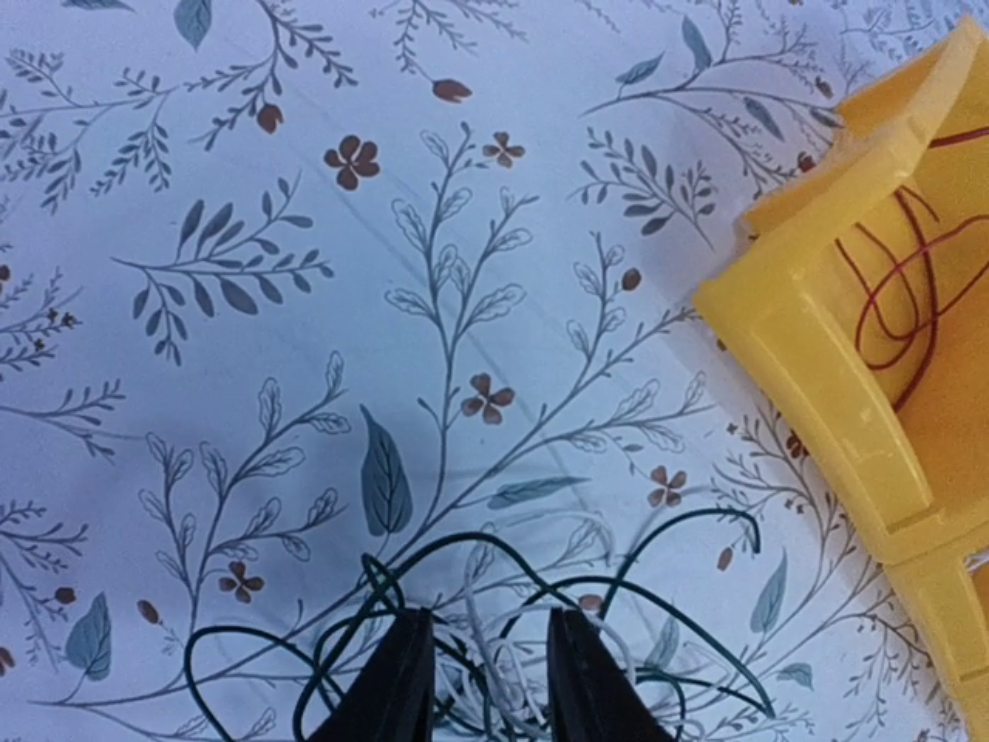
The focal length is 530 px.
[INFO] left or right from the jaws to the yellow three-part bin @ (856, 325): right
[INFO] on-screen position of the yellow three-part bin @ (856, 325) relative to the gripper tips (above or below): above
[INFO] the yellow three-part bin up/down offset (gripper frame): 2.7cm up
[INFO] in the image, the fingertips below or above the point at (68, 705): above
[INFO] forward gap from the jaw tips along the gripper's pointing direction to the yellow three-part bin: 9.8cm
